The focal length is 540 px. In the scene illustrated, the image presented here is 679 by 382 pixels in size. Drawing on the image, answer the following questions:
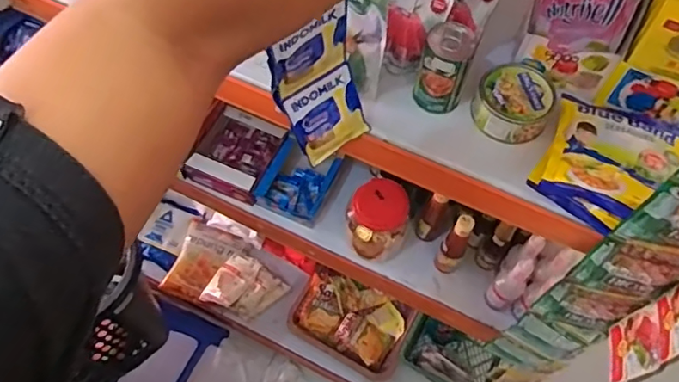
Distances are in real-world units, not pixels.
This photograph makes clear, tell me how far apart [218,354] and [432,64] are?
3.232 ft

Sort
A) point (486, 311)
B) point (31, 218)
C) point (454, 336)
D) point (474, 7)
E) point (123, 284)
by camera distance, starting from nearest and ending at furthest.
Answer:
point (31, 218)
point (474, 7)
point (123, 284)
point (486, 311)
point (454, 336)

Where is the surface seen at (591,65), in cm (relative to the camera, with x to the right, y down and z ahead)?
(26.4, -13.1, 56.4)

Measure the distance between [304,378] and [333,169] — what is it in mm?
583

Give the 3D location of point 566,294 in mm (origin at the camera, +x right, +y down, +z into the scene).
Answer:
(244, 111, 579)

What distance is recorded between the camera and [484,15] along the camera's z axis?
1.853 ft

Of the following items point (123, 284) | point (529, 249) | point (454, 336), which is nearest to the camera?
point (123, 284)

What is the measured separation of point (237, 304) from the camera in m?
1.190

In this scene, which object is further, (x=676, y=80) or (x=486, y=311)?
(x=486, y=311)

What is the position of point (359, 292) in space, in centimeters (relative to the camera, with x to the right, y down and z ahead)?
(4.7, 23.7, 125.1)

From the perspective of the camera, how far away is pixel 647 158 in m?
0.522

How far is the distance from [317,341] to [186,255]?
0.359 meters

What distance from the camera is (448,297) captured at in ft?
2.934

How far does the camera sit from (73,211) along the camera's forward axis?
0.558 feet

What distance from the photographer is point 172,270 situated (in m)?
1.219

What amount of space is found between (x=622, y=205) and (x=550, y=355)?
1.024 ft

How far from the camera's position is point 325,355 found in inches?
46.37

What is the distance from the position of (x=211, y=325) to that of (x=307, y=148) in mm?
873

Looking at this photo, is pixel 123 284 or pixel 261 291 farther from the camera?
pixel 261 291

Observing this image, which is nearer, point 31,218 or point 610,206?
point 31,218

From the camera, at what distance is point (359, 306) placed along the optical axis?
122.8cm

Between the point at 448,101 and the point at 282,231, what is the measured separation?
47.2 cm

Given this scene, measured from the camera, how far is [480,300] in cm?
87.9
